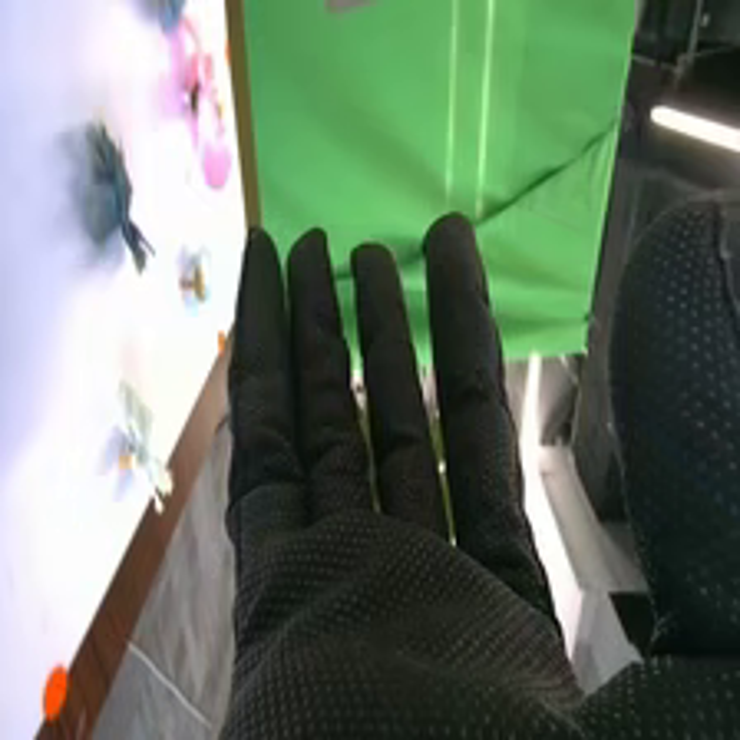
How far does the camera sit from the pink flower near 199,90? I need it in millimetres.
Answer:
The depth is 286 mm.
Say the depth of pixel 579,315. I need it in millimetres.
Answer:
1267 mm or so.
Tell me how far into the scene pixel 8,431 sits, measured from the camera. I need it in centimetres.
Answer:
Depth: 15.0 cm.
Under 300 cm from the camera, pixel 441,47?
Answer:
Yes
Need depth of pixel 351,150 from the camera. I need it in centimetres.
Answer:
Pixel 351,150 sits about 123.3 cm away.
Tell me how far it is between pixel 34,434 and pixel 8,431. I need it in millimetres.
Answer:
Looks like 11 mm.
